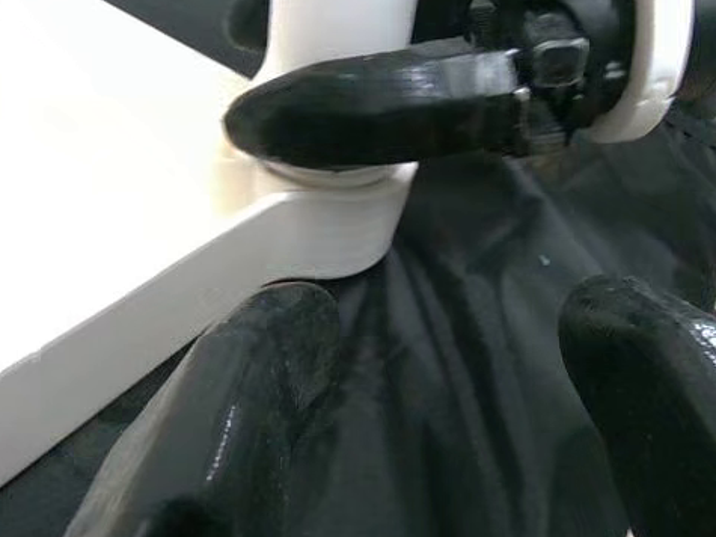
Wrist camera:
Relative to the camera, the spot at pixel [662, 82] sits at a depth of 14.2 cm.
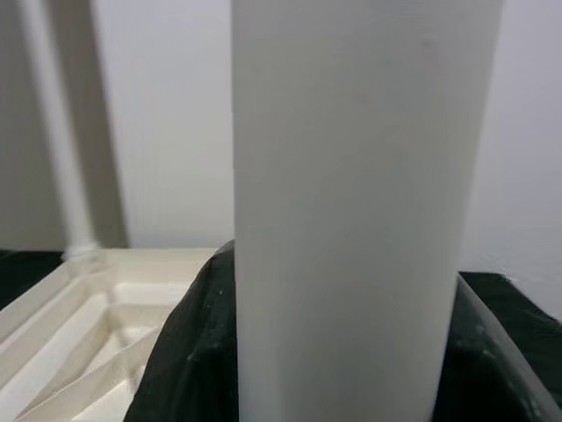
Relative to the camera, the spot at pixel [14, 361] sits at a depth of 37.0 cm.
